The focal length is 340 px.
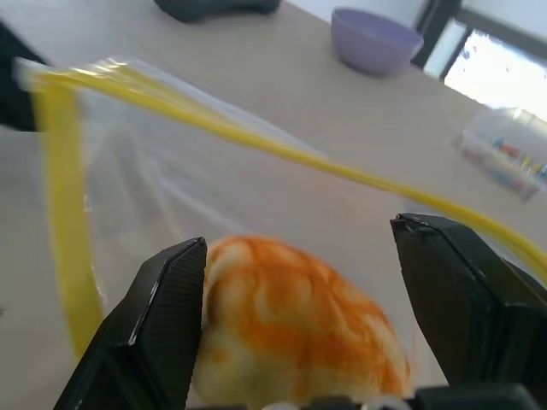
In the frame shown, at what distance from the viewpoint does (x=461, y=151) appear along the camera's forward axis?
351 millimetres

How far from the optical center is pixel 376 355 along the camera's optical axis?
8.7 centimetres

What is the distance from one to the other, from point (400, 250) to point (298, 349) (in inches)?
1.58

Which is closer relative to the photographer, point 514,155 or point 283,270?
point 283,270

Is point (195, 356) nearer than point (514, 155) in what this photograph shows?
Yes

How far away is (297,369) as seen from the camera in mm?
80

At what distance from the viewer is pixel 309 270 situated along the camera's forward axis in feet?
0.317

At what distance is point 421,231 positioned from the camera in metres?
0.080

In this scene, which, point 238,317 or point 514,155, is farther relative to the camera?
point 514,155

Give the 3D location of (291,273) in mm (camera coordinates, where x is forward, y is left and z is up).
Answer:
(95, -6, -19)

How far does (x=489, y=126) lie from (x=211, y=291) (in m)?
0.379

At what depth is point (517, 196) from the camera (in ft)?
1.040

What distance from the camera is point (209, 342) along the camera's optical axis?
3.26 inches

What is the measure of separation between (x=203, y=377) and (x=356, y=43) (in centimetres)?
43.9

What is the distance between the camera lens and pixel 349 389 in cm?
8.1

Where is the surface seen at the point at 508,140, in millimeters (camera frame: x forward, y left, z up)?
(352, -251, 69)

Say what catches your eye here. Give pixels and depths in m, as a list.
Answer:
- orange bun (294,320): 0.088 m

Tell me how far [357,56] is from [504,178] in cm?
22.9
